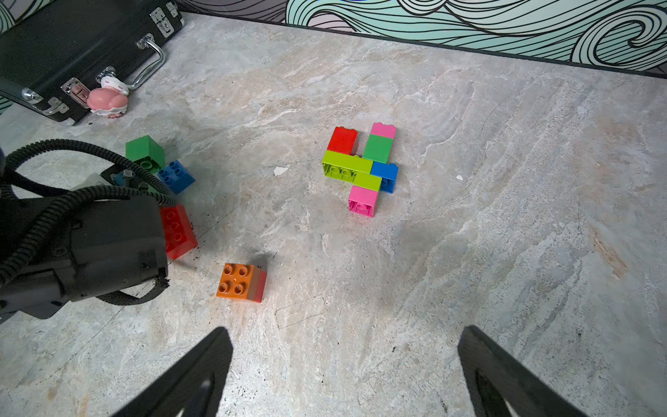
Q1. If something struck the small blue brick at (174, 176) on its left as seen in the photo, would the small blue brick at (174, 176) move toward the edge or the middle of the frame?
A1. the middle

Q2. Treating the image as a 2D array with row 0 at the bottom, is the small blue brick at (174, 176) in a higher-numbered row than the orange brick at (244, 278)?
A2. yes

